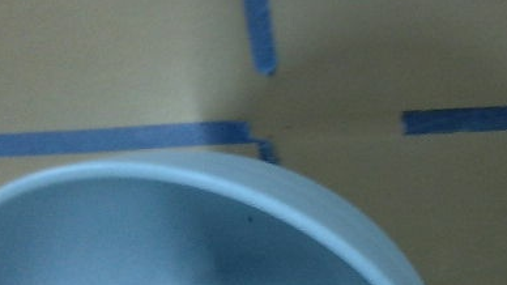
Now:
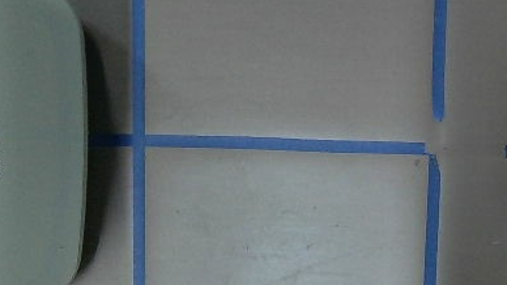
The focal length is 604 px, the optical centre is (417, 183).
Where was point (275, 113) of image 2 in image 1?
out of view
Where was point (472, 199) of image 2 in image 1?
hidden
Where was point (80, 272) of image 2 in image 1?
out of view
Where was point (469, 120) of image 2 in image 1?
[326, 68]
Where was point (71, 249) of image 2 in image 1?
out of view
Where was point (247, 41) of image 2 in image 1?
out of view
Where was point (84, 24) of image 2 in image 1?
out of view
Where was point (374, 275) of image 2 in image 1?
out of view
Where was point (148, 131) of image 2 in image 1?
out of view
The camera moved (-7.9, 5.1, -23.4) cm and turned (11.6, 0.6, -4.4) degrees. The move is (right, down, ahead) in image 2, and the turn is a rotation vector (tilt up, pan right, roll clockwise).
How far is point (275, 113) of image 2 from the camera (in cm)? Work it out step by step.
Same point in image 1: out of view, so can't triangulate
Depth by eye ≈ 48.4 cm
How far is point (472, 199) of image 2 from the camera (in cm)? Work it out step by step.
Same point in image 1: hidden, so can't triangulate
Depth by eye ≈ 48.8 cm
